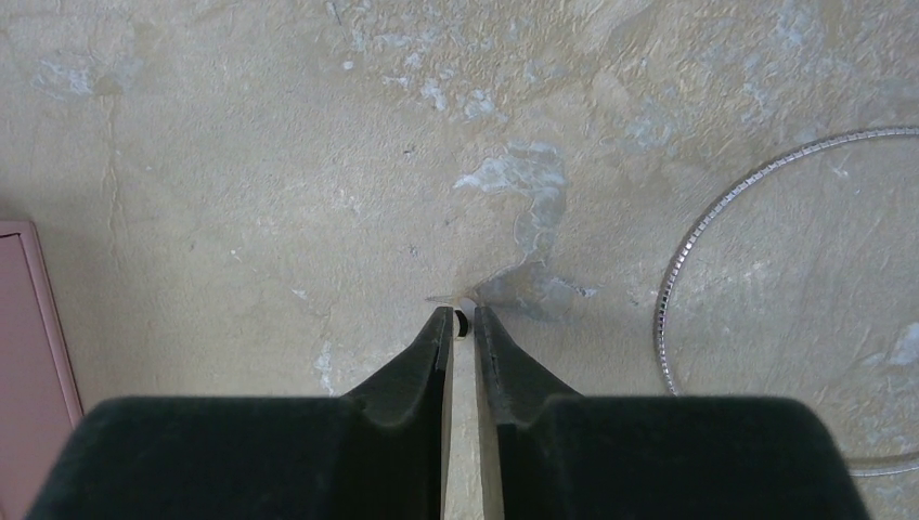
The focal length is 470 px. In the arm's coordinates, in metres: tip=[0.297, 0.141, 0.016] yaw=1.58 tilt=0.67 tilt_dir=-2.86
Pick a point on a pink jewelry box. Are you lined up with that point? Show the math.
Pink jewelry box: pixel (39, 401)
Where the gripper would land if lowered straight down: (468, 307)
Offset right in the picture ≈ -0.167 m
Offset up in the picture ≈ -0.045 m
Picture right, in the arm's axes = (cos(yaw), sin(yaw)) = (cos(1.58), sin(1.58)) = (-0.009, 1.000)
Picture up, in the arm's axes = (-sin(yaw), cos(yaw)) = (-1.000, -0.009)
Move = offset right × picture right + offset up × picture up = -0.167 × (-0.009, 1.000) + (-0.045) × (-1.000, -0.009) = (0.047, -0.167) m
Goal = tip + move = (0.297, 0.141) + (0.047, -0.167) = (0.344, -0.026) m
Length of the move = √(0.047² + (-0.167)²) = 0.173 m
Lined up (within 0.02 m)? 0.173 ≥ 0.02, so no
